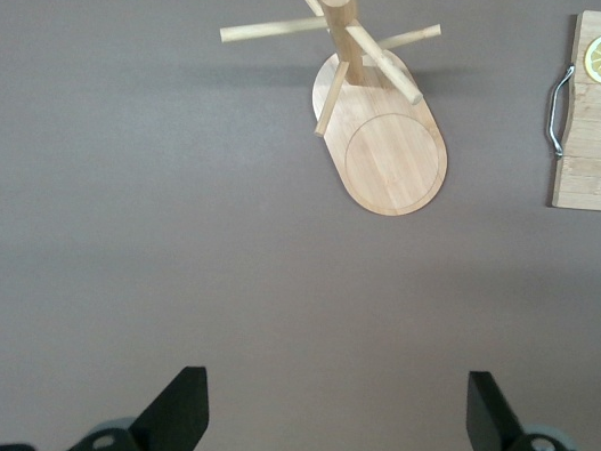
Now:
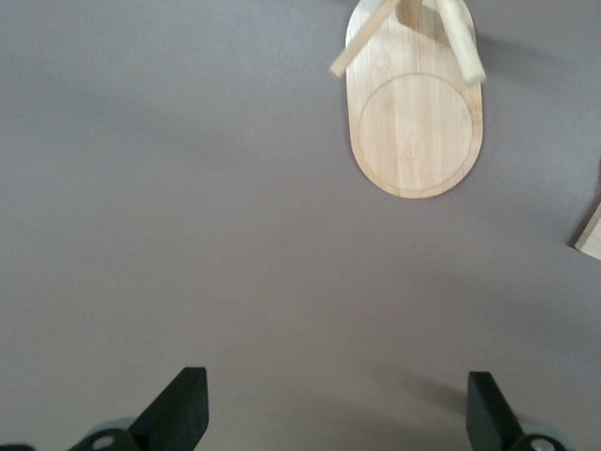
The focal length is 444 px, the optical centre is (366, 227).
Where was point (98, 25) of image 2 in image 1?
[121, 167]
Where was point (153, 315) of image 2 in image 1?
[228, 390]
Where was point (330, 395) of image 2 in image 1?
[400, 407]
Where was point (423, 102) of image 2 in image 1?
[389, 136]
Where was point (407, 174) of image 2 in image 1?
[398, 195]
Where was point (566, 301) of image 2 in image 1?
[564, 253]
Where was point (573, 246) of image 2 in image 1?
[550, 205]
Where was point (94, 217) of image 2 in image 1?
[155, 322]
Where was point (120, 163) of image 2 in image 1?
[165, 269]
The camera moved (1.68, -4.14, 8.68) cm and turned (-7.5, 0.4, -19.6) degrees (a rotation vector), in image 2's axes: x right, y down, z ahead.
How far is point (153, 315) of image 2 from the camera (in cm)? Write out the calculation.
Match in image 1: (228, 390)
Lens distortion: small
With the camera's turn undone = (228, 390) rotated by (7.5, -0.4, 19.6) degrees = (193, 274)
Parallax in y = 274 − 315 = -41 px
Pixels from centre = 274 − 227 = 47 px
Depth = (focal length × move down − pixels from centre × move ahead) ÷ parallax = (444 × (-4.14) − 47 × 8.68) ÷ (-41) = (-1838.16 − 407.96) ÷ (-41) = -2246.12 ÷ (-41) = 54.8 cm
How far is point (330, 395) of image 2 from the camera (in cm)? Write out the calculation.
Match in image 1: (400, 407)
Lens distortion: small
With the camera's turn undone = (400, 407) rotated by (7.5, -0.4, 19.6) degrees = (345, 344)
Parallax in y = 344 − 395 = -51 px
Pixels from centre = 344 − 227 = 117 px
Depth = (focal length × move down − pixels from centre × move ahead) ÷ parallax = (444 × (-4.14) − 117 × 8.68) ÷ (-51) = (-1838.16 − 1015.56) ÷ (-51) = -2853.72 ÷ (-51) = 56.0 cm
